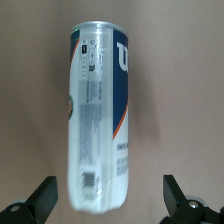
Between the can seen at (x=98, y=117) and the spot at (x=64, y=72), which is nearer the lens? Of the spot at (x=64, y=72) and the can seen at (x=98, y=117), the camera is closer to the can seen at (x=98, y=117).
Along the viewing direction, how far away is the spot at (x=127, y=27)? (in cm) The distance from the camera to the spot at (x=127, y=27) is 27.7 cm.
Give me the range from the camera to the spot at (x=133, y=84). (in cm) Measured from the camera, the spot at (x=133, y=84) is 27.1 cm away.
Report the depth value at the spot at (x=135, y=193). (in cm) From the lens, the spot at (x=135, y=193) is about 26.0 cm away.
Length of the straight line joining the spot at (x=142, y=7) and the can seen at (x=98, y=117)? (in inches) Going straight from the spot at (x=142, y=7) to the can seen at (x=98, y=117) covers 8.2 in.
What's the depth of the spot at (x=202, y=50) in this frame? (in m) From the viewpoint of this photo, the spot at (x=202, y=50) is 0.261 m away.
